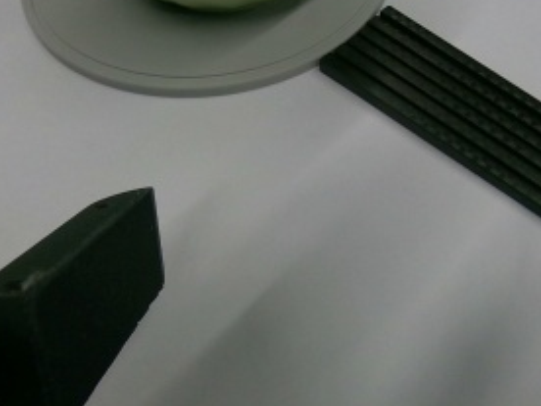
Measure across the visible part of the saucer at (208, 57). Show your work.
Actual size: about 13.6 cm
Opposite edges: (26, 17), (369, 17)
Size in pixels = 369 - 26 = 343 px
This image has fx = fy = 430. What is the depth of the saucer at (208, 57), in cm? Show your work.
Distance from the camera = focal length * actual size / size in pixels = 430 * 13.6 / 343 = 17.0 cm
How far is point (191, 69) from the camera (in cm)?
15.3
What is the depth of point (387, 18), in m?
0.170
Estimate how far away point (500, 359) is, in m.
0.111
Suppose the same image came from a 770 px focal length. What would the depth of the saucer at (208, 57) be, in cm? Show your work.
Distance from the camera = focal length * actual size / size in pixels = 770 * 13.6 / 343 = 30.5 cm
